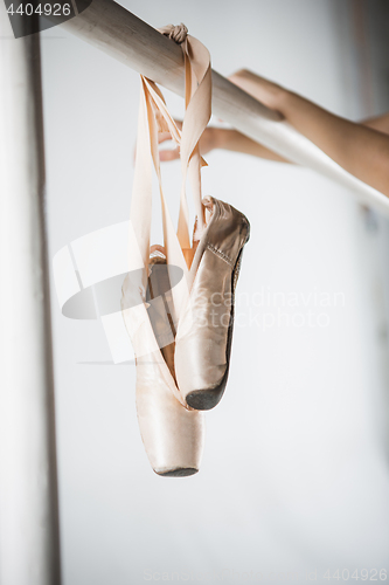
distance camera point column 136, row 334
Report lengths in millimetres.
516 mm
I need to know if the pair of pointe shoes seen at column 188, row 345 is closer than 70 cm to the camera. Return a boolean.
true
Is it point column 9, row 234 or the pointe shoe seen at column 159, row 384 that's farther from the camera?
point column 9, row 234
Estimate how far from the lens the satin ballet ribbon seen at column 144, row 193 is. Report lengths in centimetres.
53.5 cm
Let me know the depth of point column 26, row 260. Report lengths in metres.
0.682 m
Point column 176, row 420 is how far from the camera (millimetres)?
483 mm
